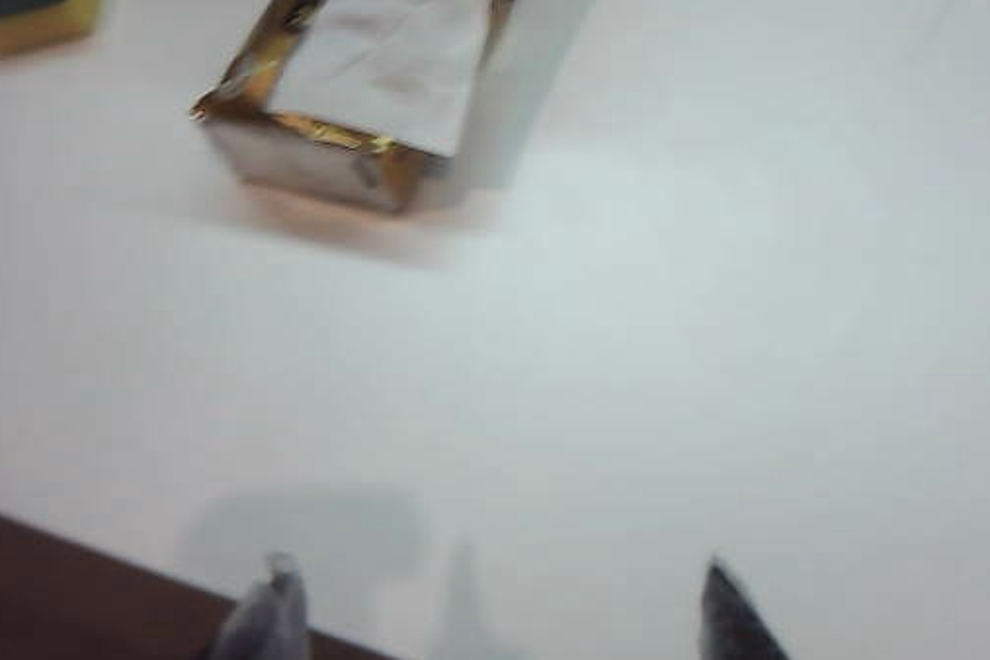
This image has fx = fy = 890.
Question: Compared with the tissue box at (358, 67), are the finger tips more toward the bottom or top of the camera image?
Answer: The finger tips are closer to the bottom edge than the tissue box at (358, 67).

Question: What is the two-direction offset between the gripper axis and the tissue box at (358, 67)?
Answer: To center the tissue box at (358, 67) on the tool axis, the gripper moves 10.4 centimeters left and 6.7 centimeters down.

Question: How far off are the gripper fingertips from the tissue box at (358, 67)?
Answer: The distance from the fingertips to the tissue box at (358, 67) is 34.4 centimeters.

